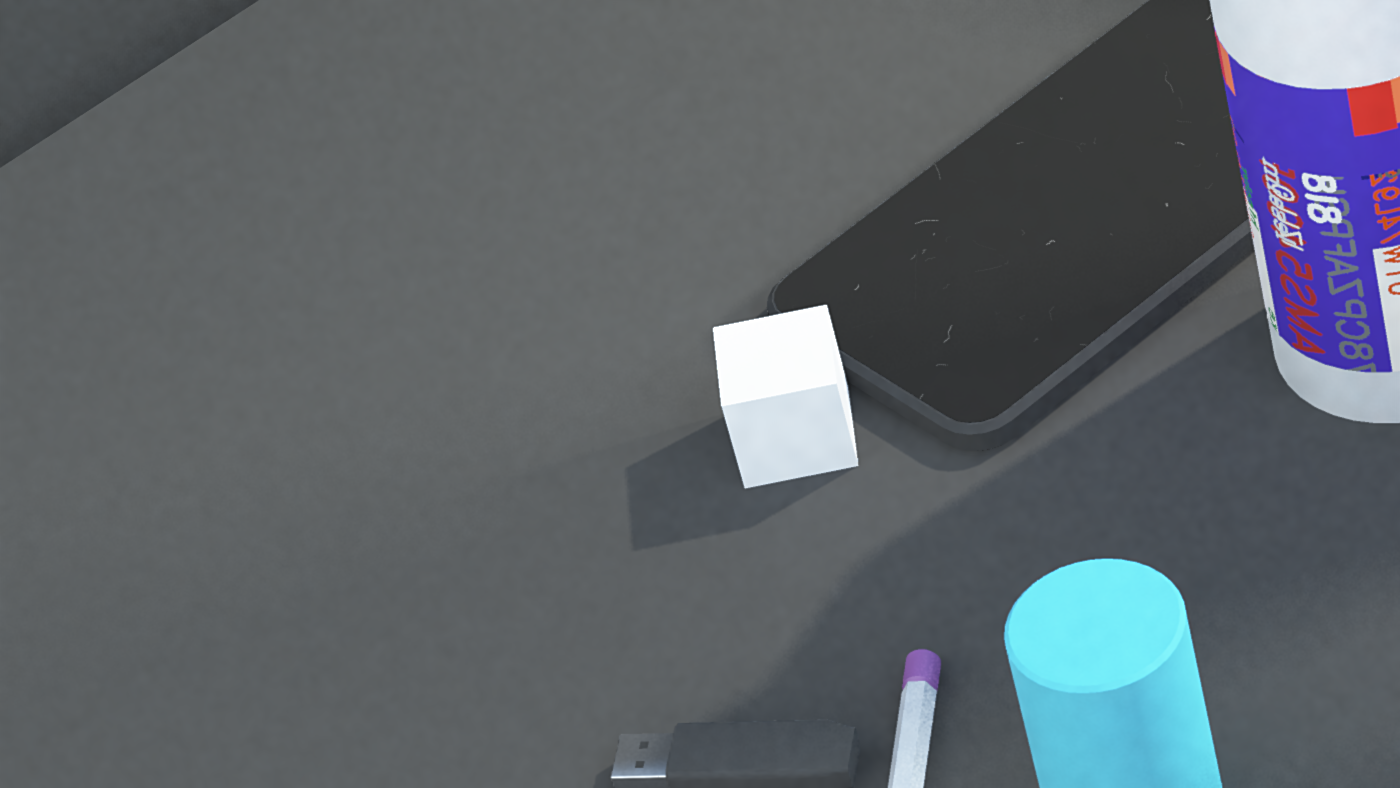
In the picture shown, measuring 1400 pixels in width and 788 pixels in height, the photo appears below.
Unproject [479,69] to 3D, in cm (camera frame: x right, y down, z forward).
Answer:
(-5.2, -7.7, 127.4)

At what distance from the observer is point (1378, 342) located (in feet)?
3.642

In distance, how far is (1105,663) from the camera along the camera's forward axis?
101.1 centimetres

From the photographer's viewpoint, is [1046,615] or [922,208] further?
[922,208]

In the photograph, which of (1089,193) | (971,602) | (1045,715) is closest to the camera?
(1045,715)

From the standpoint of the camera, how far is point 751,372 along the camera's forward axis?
1.141m

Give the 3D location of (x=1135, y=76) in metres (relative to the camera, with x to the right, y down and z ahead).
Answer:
(0.098, -0.072, 1.210)

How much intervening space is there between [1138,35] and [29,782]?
1.001 feet

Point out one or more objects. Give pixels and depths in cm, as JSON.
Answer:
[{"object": "block", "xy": [785, 396], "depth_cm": 113.5}]

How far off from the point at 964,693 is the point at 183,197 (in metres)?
0.265

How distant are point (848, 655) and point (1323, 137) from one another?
14.6 cm

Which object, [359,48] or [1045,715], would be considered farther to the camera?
[359,48]

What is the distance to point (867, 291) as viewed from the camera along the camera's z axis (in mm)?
1177

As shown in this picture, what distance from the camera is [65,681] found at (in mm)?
1152

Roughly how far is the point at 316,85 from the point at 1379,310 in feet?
0.979

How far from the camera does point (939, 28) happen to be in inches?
49.21

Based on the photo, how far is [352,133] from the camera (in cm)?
126.6

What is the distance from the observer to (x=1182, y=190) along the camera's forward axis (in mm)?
1180
